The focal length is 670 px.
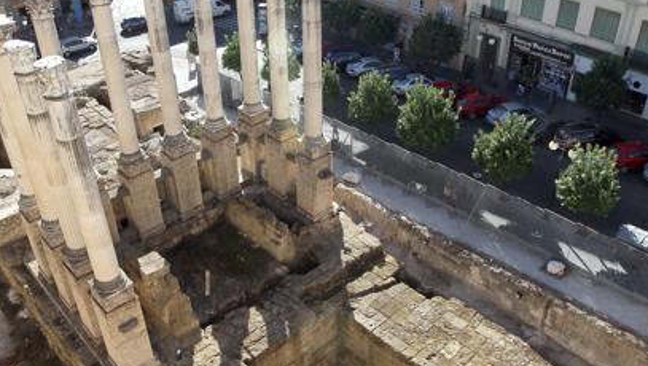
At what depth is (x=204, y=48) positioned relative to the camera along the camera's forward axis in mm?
21766

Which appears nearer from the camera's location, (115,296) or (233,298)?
(115,296)

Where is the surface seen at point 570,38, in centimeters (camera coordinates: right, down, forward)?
(1324, -772, 3649)

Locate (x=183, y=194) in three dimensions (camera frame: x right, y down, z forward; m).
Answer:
(-4.76, 0.41, 22.60)

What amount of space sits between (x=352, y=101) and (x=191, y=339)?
1732cm

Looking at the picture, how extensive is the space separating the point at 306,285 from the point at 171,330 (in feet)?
14.4

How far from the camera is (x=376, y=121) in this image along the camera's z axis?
3277 cm

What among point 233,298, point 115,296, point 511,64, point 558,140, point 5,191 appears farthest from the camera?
point 511,64

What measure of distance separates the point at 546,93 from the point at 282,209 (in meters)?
21.9

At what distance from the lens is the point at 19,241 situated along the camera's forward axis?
22.1 m

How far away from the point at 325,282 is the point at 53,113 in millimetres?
10121

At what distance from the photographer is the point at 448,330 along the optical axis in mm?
19809

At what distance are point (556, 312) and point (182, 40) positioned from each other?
36.1m

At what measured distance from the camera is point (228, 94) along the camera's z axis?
37.5 meters

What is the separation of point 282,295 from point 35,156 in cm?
813

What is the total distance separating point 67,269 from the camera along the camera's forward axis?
58.6ft

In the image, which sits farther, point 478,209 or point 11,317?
point 478,209

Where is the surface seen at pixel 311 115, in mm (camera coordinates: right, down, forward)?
(-427, -2230, 22212)

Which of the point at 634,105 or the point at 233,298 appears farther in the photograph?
the point at 634,105

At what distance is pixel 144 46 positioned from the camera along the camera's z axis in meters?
45.9

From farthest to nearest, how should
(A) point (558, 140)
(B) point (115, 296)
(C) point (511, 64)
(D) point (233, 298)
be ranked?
(C) point (511, 64) > (A) point (558, 140) > (D) point (233, 298) > (B) point (115, 296)

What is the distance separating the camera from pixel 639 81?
3477 centimetres

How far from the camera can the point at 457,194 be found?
90.2 feet
